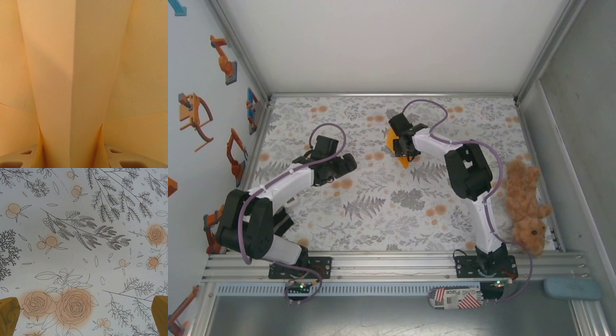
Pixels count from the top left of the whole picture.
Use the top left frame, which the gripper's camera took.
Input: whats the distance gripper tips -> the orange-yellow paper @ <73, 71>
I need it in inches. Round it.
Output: 2 in.
